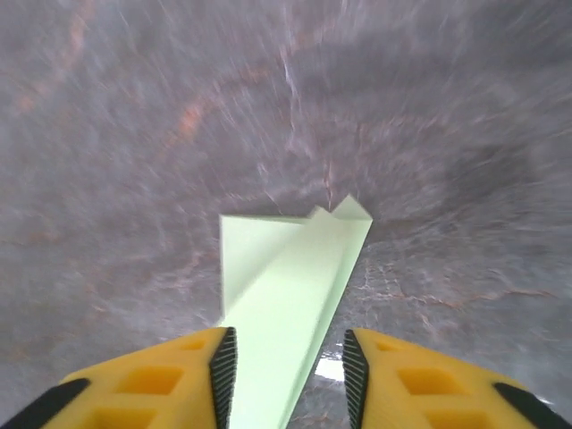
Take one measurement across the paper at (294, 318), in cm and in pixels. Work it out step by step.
Physical span ≈ 9.3 cm
Endpoints: (294, 404), (296, 218)
Span in pixels = √((296 − 294)² + (404 − 218)²) = 186 px
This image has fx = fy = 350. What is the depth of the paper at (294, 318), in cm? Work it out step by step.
Depth = focal length × physical span ÷ span in pixels = 350 × 9.3 ÷ 186 = 17.5 cm
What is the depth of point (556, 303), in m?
0.117
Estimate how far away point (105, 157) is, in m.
0.221
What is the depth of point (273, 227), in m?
0.167
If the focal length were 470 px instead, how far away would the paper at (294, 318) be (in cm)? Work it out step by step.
Depth = focal length × physical span ÷ span in pixels = 470 × 9.3 ÷ 186 = 23.5 cm
